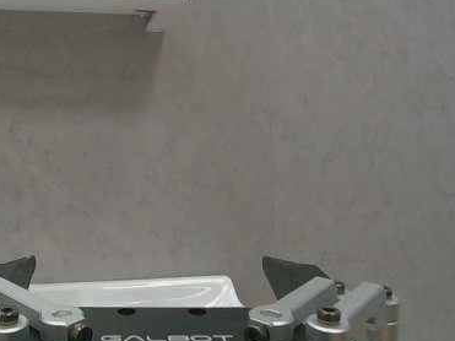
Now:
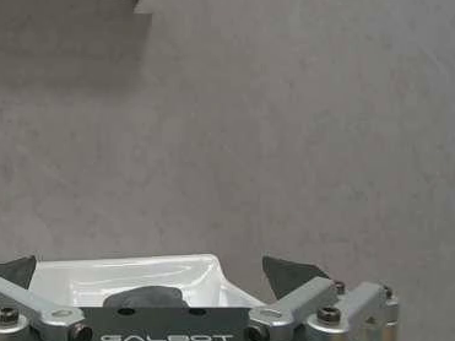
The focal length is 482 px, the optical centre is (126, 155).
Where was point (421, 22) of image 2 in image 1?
[439, 37]
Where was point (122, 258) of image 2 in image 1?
[133, 279]
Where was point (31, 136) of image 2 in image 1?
[42, 156]
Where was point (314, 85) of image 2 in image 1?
[329, 102]
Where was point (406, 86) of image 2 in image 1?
[424, 102]
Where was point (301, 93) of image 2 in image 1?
[316, 111]
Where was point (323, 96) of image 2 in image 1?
[338, 113]
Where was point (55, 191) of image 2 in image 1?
[66, 212]
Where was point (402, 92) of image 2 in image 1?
[420, 109]
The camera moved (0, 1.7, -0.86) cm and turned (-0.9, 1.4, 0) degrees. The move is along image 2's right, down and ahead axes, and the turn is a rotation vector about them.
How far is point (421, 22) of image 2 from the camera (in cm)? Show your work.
In image 1: (439, 37)
Lens distortion: small
Corrected for the turn = (439, 37) rotated by (0.9, -1.4, 0) degrees = (424, 31)
Shift in y = 31 - 22 = 9 px, too small to triangulate
Estimated depth: about 80.5 cm
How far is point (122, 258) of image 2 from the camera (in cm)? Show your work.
In image 1: (133, 279)
Lens distortion: small
Corrected for the turn = (133, 279) rotated by (0.9, -1.4, 0) degrees = (121, 271)
Shift in y = 271 - 258 = 13 px
Pixels from centre = 271 - 155 = 116 px
Depth = (focal length * move down - pixels from centre * move ahead) / shift = (482 * 1.7 - 116 * (-0.86)) / 13 = (819.4 - (-99.76)) / 13 = 919.16 / 13 = 70.7 cm
